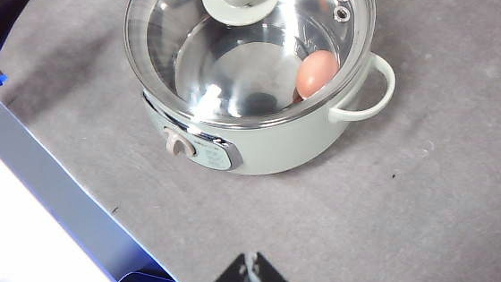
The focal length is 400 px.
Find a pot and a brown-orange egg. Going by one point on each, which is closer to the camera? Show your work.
Pot: at (271, 143), depth ≈ 38.6 cm
Brown-orange egg: at (317, 72), depth ≈ 43.4 cm
Compare the depths: 38.6 < 43.4
Closer: pot
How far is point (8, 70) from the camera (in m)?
0.568
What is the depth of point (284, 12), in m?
0.475
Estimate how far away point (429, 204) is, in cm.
45.5
